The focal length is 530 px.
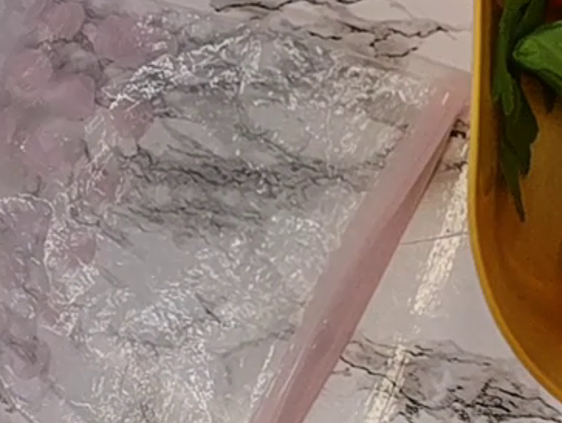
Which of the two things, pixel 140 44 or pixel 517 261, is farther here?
pixel 140 44

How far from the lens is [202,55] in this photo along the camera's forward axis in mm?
275

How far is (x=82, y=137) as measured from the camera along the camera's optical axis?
0.981 feet

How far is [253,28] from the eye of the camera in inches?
10.48

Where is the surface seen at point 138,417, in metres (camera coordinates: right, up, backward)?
(-0.076, -0.112, -0.268)

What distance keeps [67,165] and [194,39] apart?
10.7 centimetres

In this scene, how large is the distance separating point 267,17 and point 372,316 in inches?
6.18

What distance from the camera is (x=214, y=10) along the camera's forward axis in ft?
0.905

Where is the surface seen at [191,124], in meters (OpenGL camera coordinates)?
(-0.047, 0.045, -0.273)

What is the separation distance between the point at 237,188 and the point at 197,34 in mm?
90

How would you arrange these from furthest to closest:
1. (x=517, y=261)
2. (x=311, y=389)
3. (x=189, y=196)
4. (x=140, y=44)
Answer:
(x=140, y=44) → (x=189, y=196) → (x=311, y=389) → (x=517, y=261)

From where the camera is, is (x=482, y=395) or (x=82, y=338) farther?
(x=82, y=338)

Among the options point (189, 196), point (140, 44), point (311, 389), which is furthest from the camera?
point (140, 44)

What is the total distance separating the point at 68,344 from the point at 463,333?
0.215 m

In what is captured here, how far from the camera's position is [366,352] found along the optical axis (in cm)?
23.1

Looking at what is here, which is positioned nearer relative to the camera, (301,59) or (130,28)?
(301,59)

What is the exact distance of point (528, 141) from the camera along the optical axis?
20.6 centimetres

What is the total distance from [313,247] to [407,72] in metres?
0.092

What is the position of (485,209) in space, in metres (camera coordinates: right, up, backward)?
(0.049, 0.000, -0.123)

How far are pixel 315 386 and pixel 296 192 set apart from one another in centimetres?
9.0

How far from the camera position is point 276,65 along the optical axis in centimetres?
25.9

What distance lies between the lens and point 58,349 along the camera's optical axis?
0.291m

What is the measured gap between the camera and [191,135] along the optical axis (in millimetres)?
272
